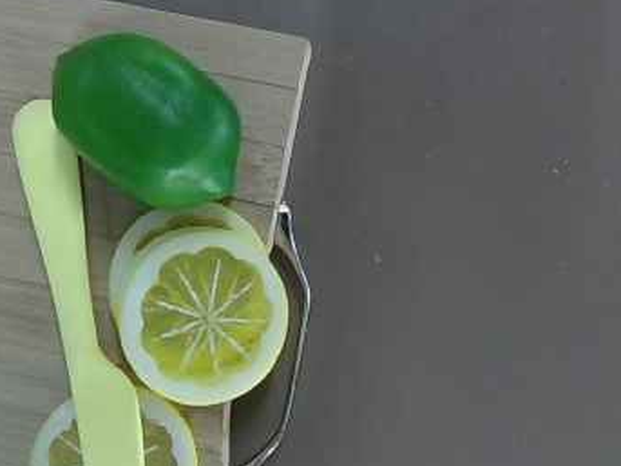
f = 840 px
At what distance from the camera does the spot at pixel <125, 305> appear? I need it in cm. 28.8 centimeters
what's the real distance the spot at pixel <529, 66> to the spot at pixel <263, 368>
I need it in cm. 15.5 centimeters
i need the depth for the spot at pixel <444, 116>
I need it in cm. 32.4 centimeters
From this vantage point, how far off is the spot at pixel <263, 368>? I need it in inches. 11.3 inches
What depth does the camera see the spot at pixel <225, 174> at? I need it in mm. 274 millimeters
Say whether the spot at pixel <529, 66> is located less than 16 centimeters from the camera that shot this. no
